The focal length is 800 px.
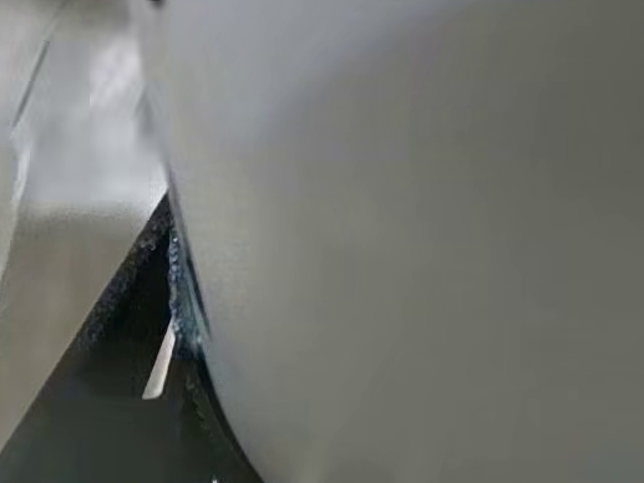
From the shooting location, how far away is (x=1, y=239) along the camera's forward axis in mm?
388

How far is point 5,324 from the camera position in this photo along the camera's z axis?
1.273ft

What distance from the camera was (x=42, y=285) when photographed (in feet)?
1.283

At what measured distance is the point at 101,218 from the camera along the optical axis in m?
0.391

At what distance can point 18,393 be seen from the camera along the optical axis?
38.9 centimetres

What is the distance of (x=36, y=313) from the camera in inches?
15.37
